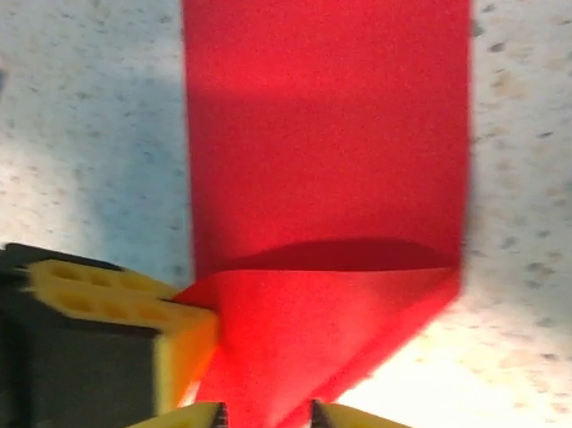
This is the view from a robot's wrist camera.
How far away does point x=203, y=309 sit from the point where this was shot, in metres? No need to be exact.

Roughly 0.16 m.

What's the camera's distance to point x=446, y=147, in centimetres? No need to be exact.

Roughly 13 cm.

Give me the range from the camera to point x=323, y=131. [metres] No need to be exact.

Roughly 0.15 m.

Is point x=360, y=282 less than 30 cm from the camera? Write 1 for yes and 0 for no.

1

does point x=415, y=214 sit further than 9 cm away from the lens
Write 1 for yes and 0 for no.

1

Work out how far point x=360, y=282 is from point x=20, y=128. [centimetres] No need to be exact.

Roughly 20 cm.

